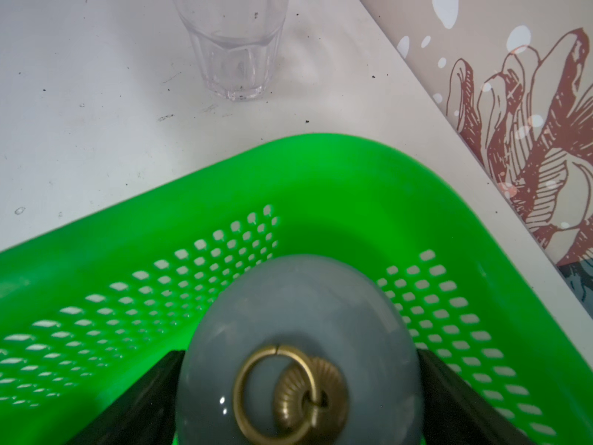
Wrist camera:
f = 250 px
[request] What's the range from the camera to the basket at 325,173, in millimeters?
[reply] 99 millimeters
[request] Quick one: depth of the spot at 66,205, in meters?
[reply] 0.167 meters
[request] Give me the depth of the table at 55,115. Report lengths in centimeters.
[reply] 18.5 centimeters
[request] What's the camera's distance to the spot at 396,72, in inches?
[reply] 10.5 inches
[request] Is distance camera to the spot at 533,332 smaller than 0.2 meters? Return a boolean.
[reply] true
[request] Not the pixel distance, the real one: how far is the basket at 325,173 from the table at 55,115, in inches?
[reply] 8.5 inches
